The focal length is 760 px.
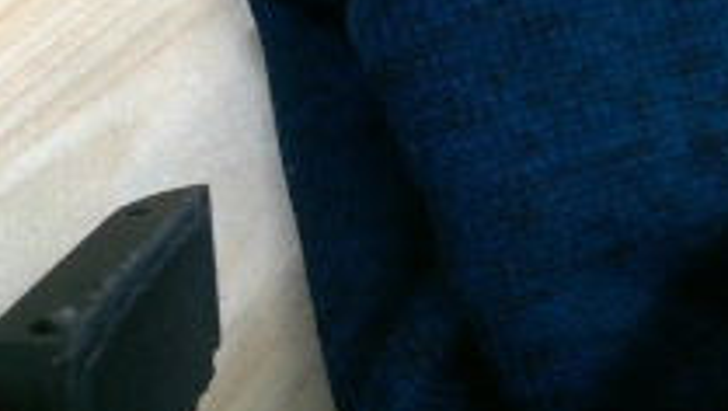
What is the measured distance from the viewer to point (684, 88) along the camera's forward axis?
9.4 centimetres

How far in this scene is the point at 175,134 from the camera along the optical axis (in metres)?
0.13

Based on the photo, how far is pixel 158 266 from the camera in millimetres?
82

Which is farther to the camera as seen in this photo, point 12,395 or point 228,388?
point 228,388

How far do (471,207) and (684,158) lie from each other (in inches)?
1.09

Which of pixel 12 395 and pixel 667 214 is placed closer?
pixel 12 395

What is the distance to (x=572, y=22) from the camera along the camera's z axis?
0.09 metres

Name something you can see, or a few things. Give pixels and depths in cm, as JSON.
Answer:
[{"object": "cloth", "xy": [667, 200], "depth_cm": 9.2}]

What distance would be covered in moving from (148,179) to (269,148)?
0.02 metres

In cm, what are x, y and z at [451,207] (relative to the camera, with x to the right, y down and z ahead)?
(1.1, 0.0, 9.8)

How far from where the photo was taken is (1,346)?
67 mm

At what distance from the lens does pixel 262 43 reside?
13.5 cm

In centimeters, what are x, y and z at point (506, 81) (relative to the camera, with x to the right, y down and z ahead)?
(1.8, -1.5, 9.2)

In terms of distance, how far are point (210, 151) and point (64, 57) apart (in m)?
0.03

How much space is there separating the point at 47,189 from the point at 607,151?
89 mm

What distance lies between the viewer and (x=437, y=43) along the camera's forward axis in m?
0.09

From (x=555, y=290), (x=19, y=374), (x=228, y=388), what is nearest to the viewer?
(x=19, y=374)

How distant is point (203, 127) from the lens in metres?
0.13
